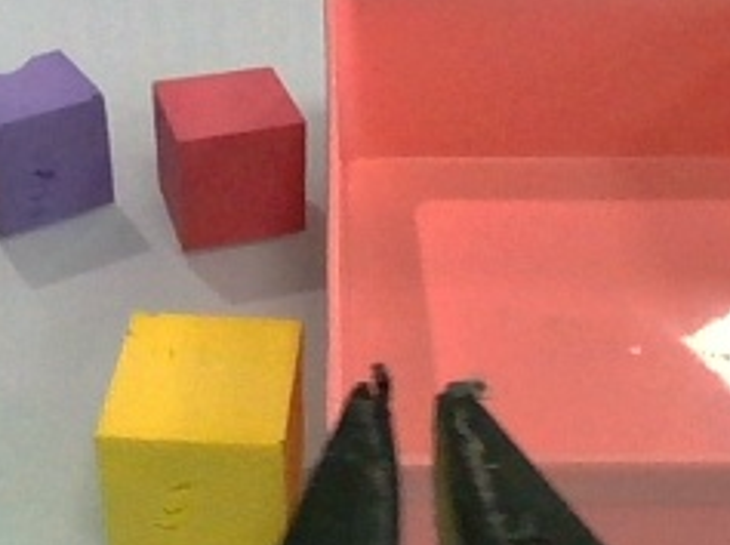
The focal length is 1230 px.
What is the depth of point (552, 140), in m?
0.62
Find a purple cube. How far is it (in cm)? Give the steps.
Location: (32, 137)
Opposite edges: (16, 73), (55, 219)
Size in pixels = sqrt((55 - 16)**2 + (219 - 73)**2) = 151 px
Physical size ~ 7.2 cm
Distance = focal length * physical size / size in pixels = 1230 * 7.2 / 151 = 58.6 cm
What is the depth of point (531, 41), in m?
0.60
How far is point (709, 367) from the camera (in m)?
0.49
